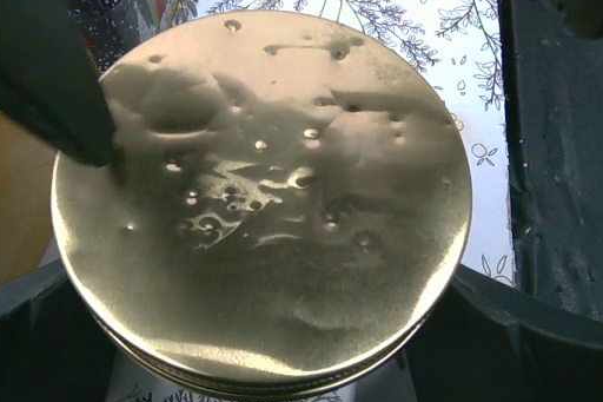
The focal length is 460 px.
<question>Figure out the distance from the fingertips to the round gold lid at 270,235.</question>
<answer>0.068 m</answer>
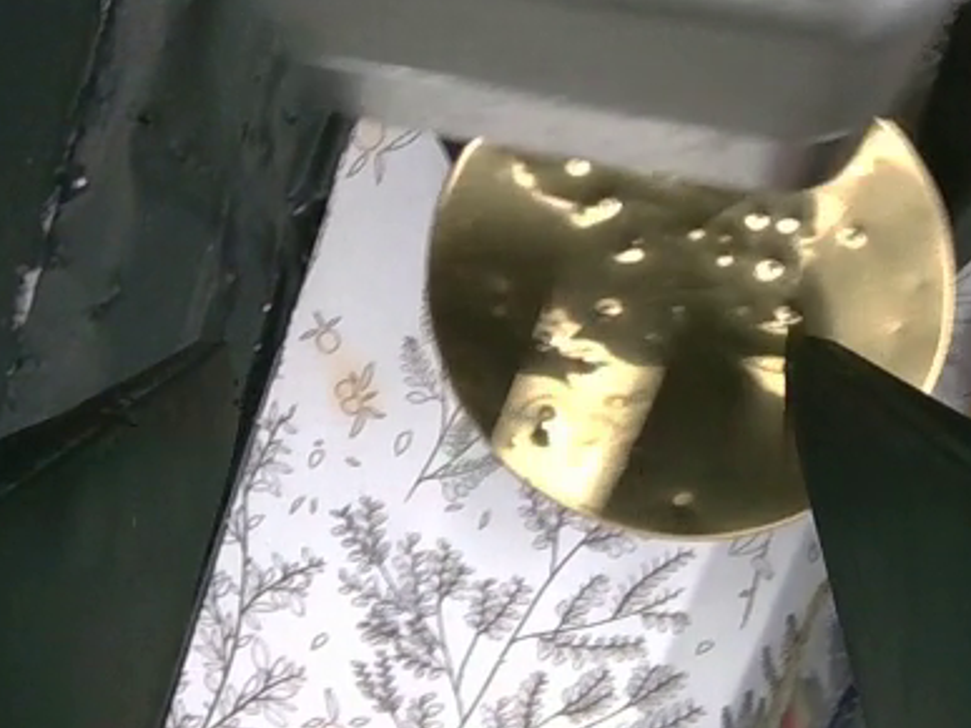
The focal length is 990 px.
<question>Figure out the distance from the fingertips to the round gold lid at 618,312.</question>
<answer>0.019 m</answer>
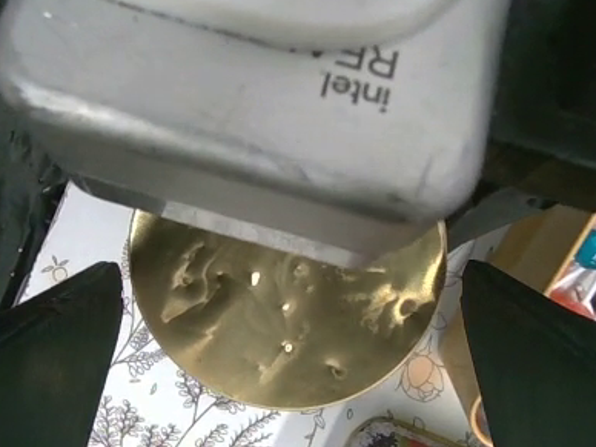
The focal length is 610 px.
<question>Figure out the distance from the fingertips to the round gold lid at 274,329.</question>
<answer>0.019 m</answer>
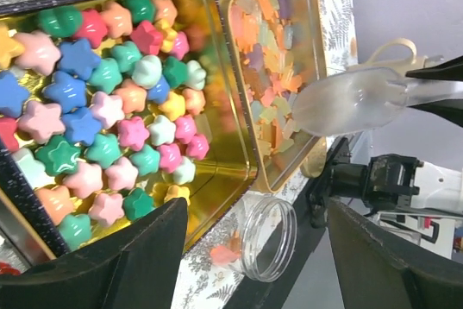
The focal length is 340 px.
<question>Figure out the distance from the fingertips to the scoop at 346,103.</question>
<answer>0.202 m</answer>
